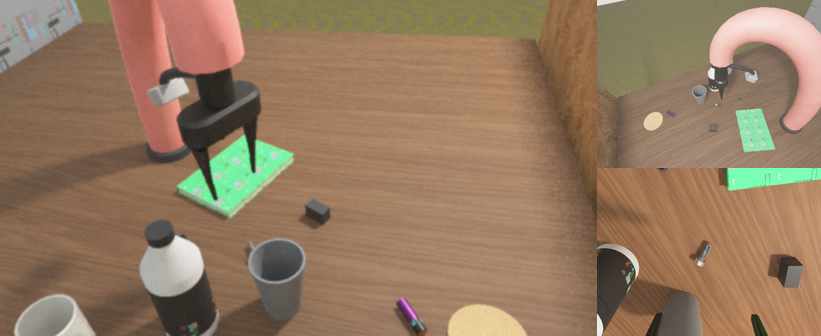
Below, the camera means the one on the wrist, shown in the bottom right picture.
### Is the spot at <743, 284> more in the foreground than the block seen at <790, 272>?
Nope.

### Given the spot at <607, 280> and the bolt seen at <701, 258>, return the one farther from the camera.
bolt seen at <701, 258>

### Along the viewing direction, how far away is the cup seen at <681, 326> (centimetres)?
21.1

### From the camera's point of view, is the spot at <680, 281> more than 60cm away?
Nope.

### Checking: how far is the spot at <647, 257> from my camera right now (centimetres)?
25.2

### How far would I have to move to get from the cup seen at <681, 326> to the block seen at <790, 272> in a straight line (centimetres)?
15.6

